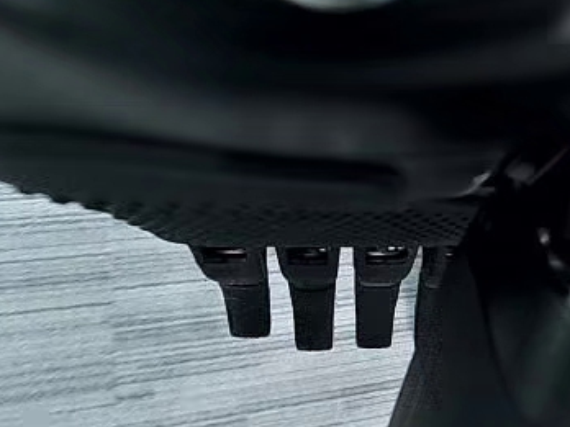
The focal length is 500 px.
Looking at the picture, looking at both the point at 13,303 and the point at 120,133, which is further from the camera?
the point at 13,303

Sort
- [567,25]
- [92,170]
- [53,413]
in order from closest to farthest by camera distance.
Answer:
1. [567,25]
2. [92,170]
3. [53,413]

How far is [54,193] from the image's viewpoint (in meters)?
0.08

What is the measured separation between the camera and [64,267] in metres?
0.65

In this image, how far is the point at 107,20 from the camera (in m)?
0.06

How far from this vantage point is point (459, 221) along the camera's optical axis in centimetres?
7.6

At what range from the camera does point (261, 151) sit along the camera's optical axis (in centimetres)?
6.4

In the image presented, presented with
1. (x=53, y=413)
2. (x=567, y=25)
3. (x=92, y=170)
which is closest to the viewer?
(x=567, y=25)

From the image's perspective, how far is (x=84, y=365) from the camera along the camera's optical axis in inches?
23.92

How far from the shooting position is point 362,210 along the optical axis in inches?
2.96

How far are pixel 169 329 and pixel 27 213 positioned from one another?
224mm

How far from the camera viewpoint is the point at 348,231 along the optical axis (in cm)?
8.2

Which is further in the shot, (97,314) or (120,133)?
(97,314)

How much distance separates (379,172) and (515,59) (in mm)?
21

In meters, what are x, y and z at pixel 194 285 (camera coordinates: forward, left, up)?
(0.632, 0.111, -0.091)

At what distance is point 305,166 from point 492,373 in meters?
0.04

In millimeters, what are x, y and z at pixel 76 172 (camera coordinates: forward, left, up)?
(72, 27, 5)

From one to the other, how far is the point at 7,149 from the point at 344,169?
0.136ft

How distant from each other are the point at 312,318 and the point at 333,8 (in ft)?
0.37

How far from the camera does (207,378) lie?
1.959 ft

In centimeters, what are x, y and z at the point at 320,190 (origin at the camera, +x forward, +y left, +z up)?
(7.0, -0.5, 0.3)

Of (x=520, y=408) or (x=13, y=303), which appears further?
(x=13, y=303)

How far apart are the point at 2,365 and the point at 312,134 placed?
2.190 feet
